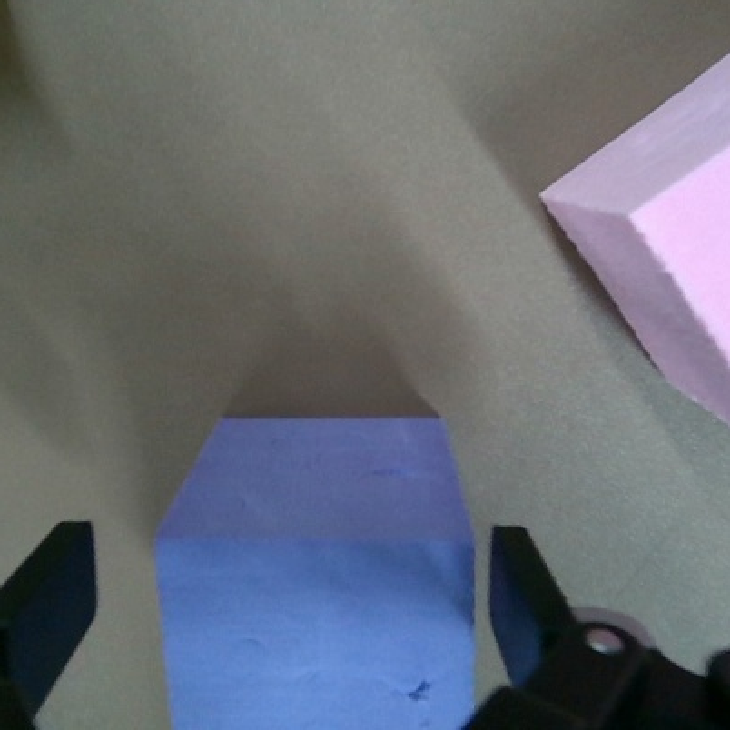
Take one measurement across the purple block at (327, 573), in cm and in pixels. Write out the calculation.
True span ≈ 5.8 cm
Opposite edges: (157, 575), (473, 572)
Span in the image = √((473 − 157)² + (575 − 572)²) = 316 px
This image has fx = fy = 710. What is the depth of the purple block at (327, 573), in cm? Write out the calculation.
Distance from the camera = focal length × true span ÷ span in the image = 710 × 5.8 ÷ 316 = 13.0 cm
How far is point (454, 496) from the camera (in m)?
0.143
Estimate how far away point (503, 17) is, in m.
0.164
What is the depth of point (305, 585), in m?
0.129
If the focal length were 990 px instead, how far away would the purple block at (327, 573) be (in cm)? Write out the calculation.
Distance from the camera = focal length × true span ÷ span in the image = 990 × 5.8 ÷ 316 = 18.2 cm
